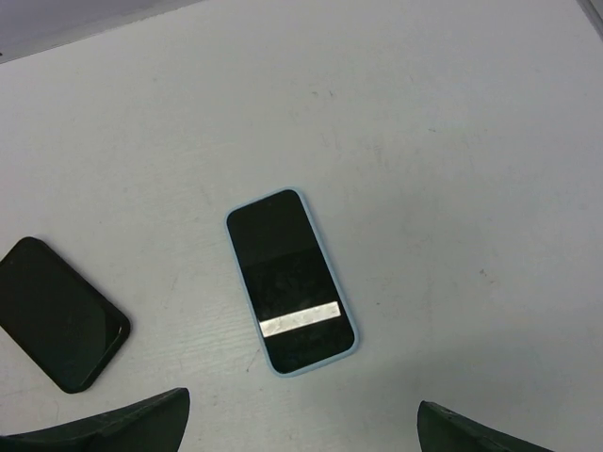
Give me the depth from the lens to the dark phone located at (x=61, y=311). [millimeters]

319 millimeters.

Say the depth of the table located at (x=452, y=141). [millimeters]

About 288 millimeters.

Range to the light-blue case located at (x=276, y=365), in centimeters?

It's 29.2 centimeters away.

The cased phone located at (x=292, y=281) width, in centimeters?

The cased phone located at (x=292, y=281): about 7.1 centimeters.

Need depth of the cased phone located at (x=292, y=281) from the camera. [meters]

0.294 meters.

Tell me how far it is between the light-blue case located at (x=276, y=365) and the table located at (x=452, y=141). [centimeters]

I get 22.4 centimeters.

